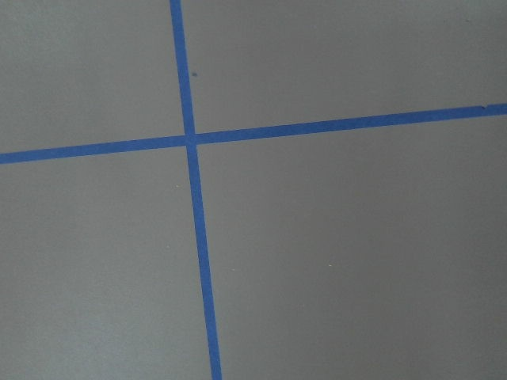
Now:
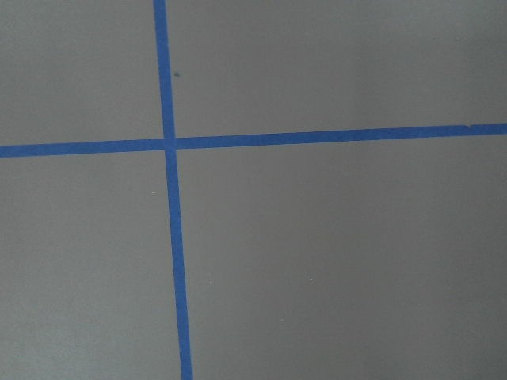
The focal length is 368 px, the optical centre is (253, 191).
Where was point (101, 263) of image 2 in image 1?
[133, 253]
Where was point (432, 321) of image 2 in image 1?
[458, 305]
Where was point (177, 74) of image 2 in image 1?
[194, 74]
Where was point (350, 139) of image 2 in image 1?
[363, 126]
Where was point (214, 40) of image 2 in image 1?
[227, 40]
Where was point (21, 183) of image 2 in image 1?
[59, 182]
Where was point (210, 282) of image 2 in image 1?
[233, 269]
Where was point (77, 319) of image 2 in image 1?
[112, 306]
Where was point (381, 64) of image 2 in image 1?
[391, 51]
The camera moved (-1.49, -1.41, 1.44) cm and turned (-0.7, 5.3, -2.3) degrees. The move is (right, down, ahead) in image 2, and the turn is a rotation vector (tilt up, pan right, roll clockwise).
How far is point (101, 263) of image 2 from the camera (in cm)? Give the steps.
Same point in image 1: (133, 253)
Lens distortion: small
Corrected for the turn = (133, 253) rotated by (0.7, -5.3, 2.3) degrees = (92, 245)
Parallax in y = 245 − 263 = -18 px
Pixels from centre = 245 − 191 = 54 px
Depth = (focal length × move down − pixels from centre × move ahead) ÷ parallax = (368 × (-1.41) − 54 × 1.44) ÷ (-18) = (-518.88 − 77.76) ÷ (-18) = -596.64 ÷ (-18) = 33.1 cm
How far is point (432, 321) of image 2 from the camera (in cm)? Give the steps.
Same point in image 1: (458, 305)
Lens distortion: small
Corrected for the turn = (458, 305) rotated by (0.7, -5.3, 2.3) degrees = (410, 302)
Parallax in x = 410 − 432 = -22 px
Pixels from centre = 410 − 253 = 157 px
Depth = (focal length × move right − pixels from centre × move ahead) ÷ parallax = (368 × (-1.49) − 157 × 1.44) ÷ (-22) = (-548.32 − 226.08) ÷ (-22) = -774.4 ÷ (-22) = 35.2 cm
